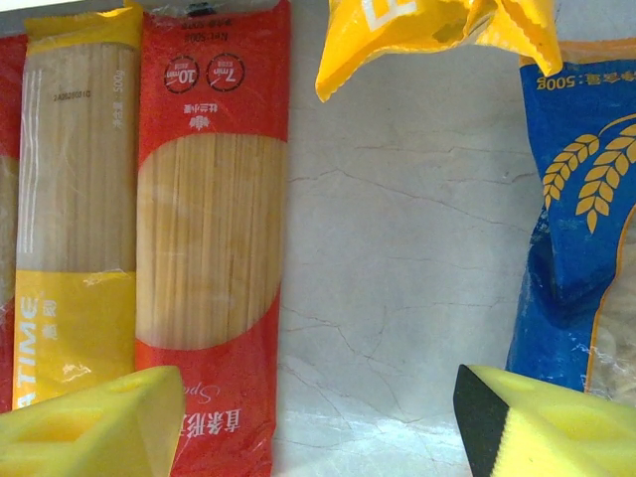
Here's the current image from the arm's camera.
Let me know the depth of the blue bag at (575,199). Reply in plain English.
15.3 cm.
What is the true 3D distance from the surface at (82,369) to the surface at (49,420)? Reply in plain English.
~17.5 cm
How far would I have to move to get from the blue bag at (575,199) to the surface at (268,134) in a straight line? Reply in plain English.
They're about 14.3 cm apart.
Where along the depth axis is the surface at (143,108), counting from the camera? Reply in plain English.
About 21.5 cm.
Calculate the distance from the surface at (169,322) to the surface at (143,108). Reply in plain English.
Close to 11.8 cm.
